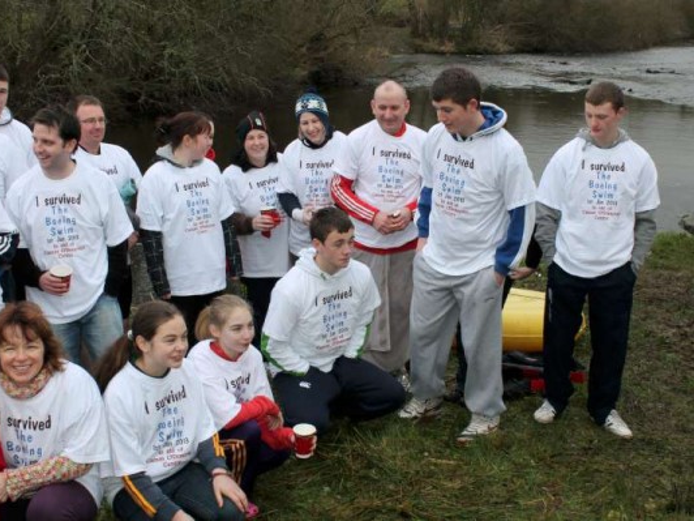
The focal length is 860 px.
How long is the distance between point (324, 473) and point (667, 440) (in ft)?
6.47

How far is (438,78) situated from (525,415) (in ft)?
6.83

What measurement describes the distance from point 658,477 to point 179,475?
248cm

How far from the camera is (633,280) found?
4.78m

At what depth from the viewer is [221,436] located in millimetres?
4133

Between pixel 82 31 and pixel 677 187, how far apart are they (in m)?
11.2

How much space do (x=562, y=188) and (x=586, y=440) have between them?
1.44 m

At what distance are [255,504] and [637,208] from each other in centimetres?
257

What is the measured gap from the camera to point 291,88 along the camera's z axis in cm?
2423

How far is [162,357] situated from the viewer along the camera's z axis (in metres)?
3.68

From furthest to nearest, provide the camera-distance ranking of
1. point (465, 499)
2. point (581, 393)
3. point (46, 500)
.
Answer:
point (581, 393) > point (465, 499) > point (46, 500)

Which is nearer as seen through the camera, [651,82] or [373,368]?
[373,368]

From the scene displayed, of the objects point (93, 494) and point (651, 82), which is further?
point (651, 82)

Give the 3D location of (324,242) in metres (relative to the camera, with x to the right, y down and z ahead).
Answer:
(-0.12, -0.10, 4.66)

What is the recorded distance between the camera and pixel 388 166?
5.32 meters

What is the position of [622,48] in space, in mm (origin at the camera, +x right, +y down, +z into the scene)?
(12525, -9596, 39300)

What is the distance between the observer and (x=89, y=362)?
195 inches

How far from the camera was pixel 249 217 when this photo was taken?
18.1 feet

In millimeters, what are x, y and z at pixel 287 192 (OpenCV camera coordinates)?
(-382, -437, 5546)

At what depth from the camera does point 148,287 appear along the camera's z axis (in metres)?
8.42

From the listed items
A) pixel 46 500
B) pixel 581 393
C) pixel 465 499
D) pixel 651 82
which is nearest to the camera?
pixel 46 500

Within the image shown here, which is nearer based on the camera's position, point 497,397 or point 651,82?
point 497,397

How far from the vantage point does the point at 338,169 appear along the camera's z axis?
537 cm
